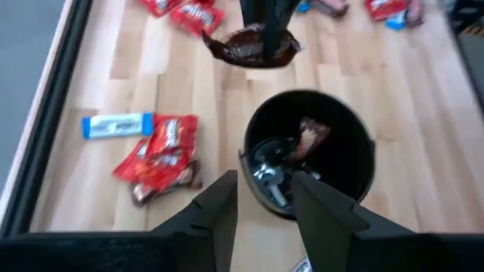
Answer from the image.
To line the red pack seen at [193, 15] up horizontally with the black cup in the image, which way should it not slide, left or right?
left

Taking the top-left corner as the origin, which would have the minimum y pixel coordinate, the brown candy seen at [239, 52] or the black cup?
the brown candy

If the brown candy seen at [239, 52] and the black cup swapped places, on which side of the brown candy seen at [239, 52] would the black cup then be in the image, right or left?
left

Relative to the brown candy seen at [239, 52], does the black cup belong to the background or the foreground of the shot?
the background

